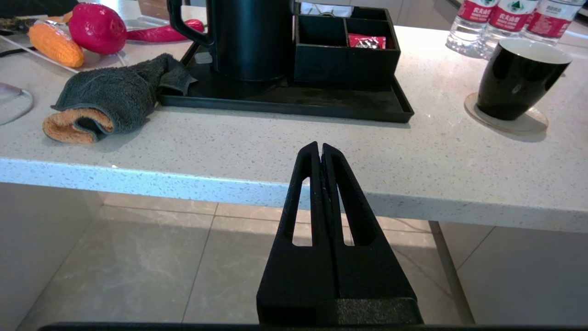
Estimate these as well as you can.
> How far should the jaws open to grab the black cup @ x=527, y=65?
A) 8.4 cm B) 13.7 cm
A
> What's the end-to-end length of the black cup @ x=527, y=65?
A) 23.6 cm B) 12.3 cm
B
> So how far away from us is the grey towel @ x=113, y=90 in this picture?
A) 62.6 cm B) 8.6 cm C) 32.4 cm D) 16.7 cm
C
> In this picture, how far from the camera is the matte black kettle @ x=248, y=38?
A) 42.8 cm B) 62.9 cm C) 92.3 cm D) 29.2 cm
A
